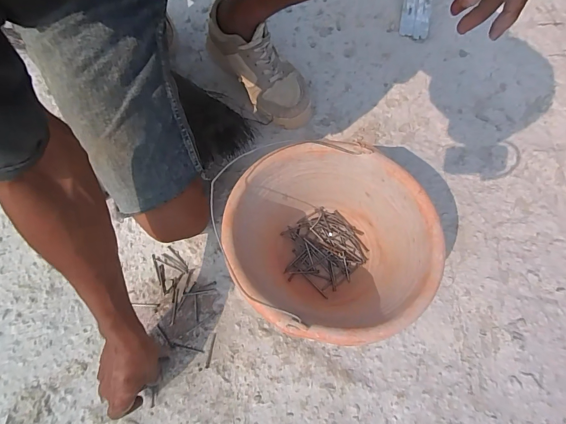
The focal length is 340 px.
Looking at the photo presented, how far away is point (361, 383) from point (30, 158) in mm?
504

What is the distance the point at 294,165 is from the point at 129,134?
221mm

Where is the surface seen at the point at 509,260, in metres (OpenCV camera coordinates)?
(0.377, 0.080, 0.569)

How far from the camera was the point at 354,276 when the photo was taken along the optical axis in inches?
22.02

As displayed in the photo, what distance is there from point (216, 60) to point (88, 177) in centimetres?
43.2

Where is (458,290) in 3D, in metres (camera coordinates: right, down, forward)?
(0.287, 0.128, 0.559)

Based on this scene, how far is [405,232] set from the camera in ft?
1.519

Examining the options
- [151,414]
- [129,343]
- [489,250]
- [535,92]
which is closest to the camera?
[129,343]

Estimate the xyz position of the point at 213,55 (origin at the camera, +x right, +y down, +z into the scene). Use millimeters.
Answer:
(-139, -313, 683)

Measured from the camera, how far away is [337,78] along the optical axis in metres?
0.694

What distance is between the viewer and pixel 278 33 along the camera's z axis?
72.1 centimetres

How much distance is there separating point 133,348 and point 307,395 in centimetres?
26.3

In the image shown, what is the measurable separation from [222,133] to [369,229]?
0.303 meters

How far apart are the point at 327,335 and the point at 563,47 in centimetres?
77.1

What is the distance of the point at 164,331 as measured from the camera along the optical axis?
0.542 m

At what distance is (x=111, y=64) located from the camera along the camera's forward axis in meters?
0.432

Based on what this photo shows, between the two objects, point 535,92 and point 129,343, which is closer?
point 129,343

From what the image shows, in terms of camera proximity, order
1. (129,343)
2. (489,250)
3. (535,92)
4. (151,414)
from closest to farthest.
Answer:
(129,343)
(151,414)
(489,250)
(535,92)

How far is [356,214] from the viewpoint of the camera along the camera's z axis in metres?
0.558

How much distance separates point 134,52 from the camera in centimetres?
44.6

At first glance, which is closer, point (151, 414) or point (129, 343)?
point (129, 343)

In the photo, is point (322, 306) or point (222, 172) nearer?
point (322, 306)

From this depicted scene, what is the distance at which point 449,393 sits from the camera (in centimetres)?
51.3
